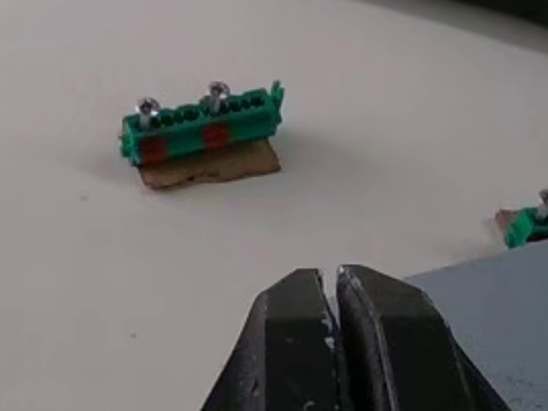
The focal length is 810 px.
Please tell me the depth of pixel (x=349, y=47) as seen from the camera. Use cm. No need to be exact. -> approximately 28 centimetres
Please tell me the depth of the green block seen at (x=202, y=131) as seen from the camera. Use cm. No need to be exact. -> approximately 23 centimetres
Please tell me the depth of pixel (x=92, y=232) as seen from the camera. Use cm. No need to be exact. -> approximately 22 centimetres
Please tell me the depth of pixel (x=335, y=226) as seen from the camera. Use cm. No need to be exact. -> approximately 23 centimetres
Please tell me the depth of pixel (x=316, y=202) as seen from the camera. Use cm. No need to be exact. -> approximately 24 centimetres
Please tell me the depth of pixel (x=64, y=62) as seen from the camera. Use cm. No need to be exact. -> approximately 25 centimetres
